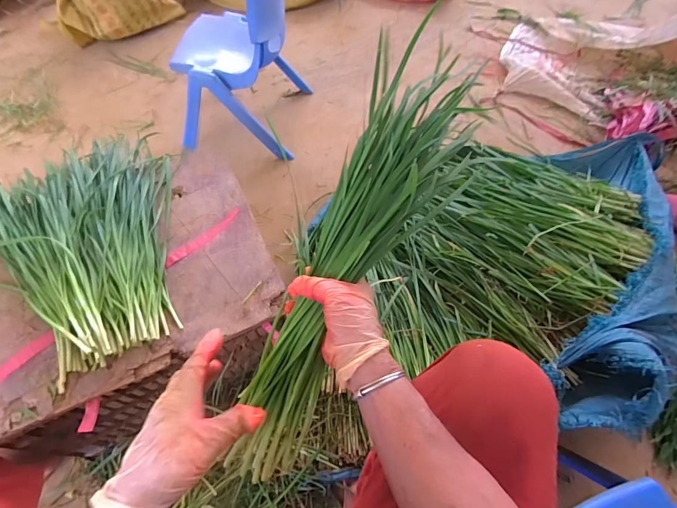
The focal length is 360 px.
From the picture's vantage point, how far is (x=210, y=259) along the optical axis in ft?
1.950

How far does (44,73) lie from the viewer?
132.1cm

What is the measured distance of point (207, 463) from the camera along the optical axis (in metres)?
0.296

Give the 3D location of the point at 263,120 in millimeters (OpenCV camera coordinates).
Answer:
(-256, -453, 1251)

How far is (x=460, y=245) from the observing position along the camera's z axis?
2.671 feet

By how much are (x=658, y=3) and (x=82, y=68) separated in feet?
8.152

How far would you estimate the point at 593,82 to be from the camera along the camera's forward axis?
1.364 meters

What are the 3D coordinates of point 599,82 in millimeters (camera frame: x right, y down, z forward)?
(940, -615, 1357)

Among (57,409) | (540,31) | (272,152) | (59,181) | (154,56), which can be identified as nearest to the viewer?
(57,409)

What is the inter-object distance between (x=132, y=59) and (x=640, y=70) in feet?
6.306

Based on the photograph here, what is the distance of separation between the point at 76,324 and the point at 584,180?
112.5 cm

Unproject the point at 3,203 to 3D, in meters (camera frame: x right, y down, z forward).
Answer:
(-0.588, -0.088, 0.627)

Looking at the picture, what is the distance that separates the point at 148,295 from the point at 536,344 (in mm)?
684

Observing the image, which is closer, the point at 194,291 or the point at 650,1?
the point at 194,291

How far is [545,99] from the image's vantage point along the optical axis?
4.293ft

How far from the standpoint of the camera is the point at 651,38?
1.398 m

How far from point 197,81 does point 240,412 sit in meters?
0.915

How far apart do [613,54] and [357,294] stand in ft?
5.765

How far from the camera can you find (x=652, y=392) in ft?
1.798

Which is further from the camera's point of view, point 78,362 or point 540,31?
point 540,31

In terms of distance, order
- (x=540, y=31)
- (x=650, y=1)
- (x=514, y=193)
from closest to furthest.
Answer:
(x=514, y=193)
(x=540, y=31)
(x=650, y=1)

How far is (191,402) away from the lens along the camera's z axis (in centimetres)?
32.8
